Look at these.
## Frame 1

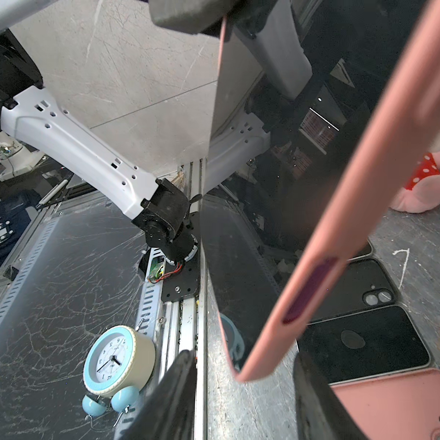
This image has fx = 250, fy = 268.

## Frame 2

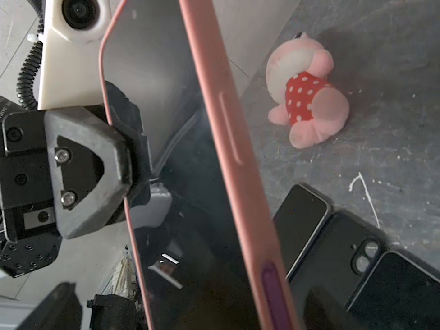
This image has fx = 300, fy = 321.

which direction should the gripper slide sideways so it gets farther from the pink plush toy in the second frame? Left.
